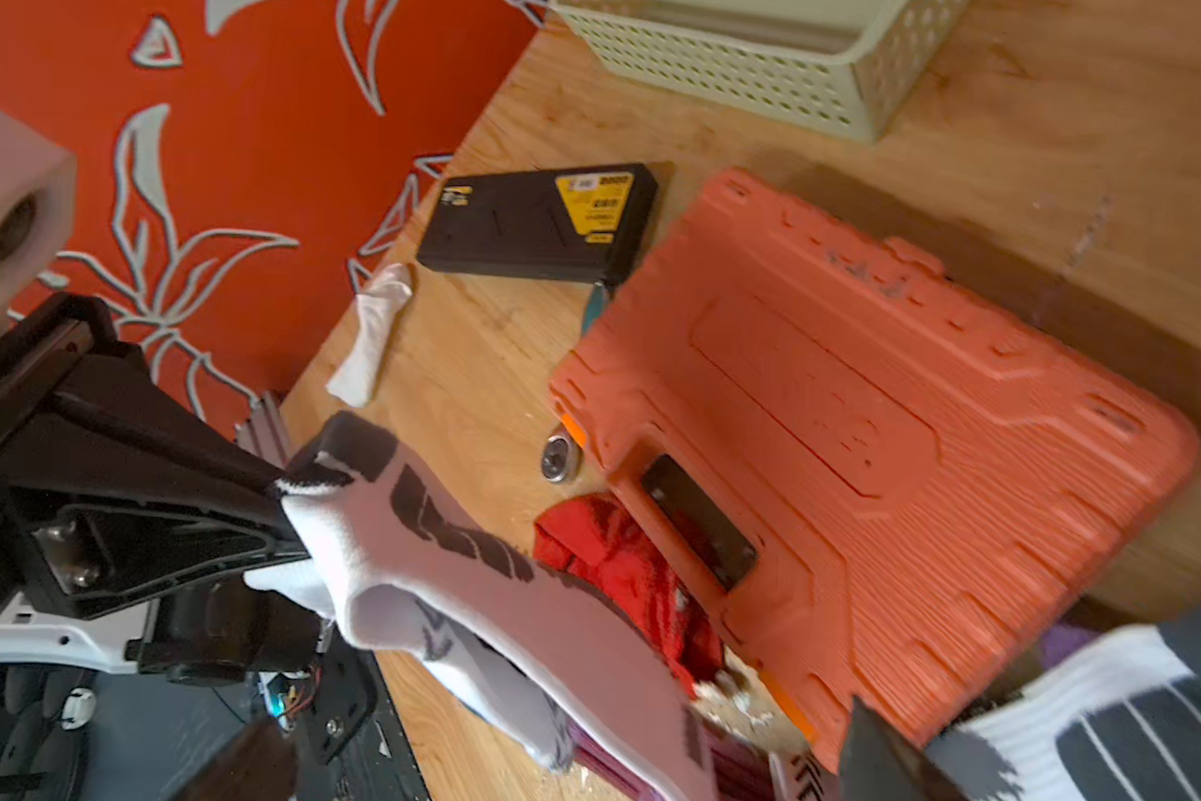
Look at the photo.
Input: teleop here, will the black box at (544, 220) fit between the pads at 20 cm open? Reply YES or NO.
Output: YES
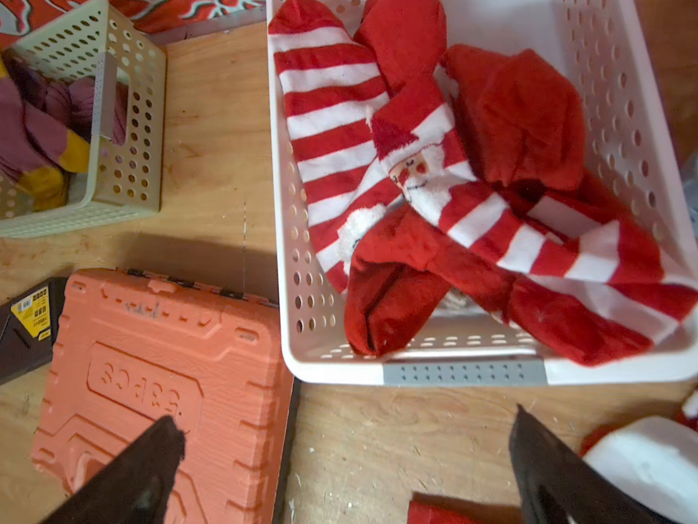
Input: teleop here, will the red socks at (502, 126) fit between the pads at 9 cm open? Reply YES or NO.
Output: YES
